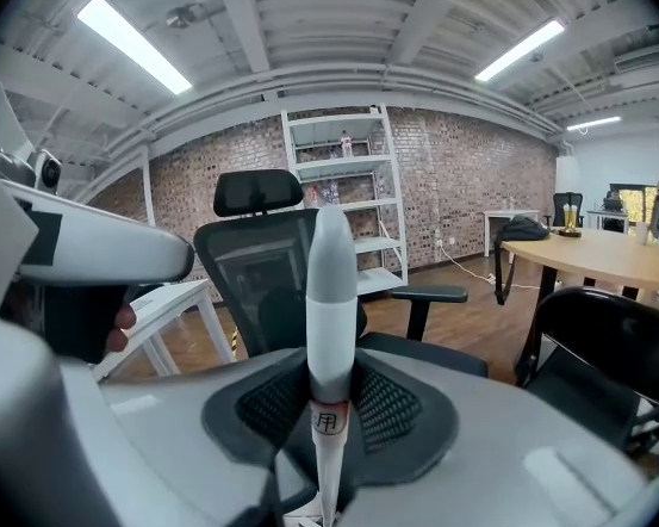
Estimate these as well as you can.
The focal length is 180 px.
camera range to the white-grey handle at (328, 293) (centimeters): 7.1
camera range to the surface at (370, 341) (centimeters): 64.0
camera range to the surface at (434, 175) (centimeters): 214.3
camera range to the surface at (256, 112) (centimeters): 180.1
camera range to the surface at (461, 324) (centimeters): 118.9
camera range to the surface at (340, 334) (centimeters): 7.6
